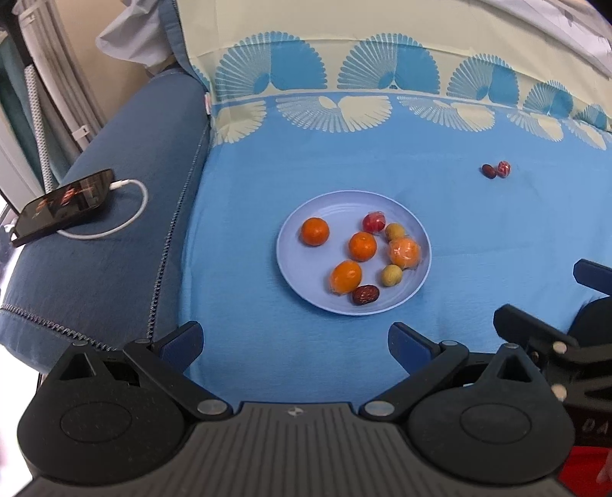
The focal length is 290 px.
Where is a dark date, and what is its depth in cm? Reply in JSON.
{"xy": [365, 294], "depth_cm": 32.1}
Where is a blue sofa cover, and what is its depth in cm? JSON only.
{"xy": [244, 213], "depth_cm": 44.3}
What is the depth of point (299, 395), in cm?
28.2
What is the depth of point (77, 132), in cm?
56.6
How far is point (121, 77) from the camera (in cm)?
68.7
